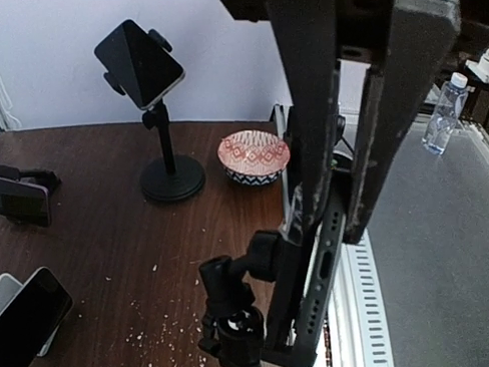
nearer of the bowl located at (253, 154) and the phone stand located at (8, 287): The phone stand
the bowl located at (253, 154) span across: 117 mm
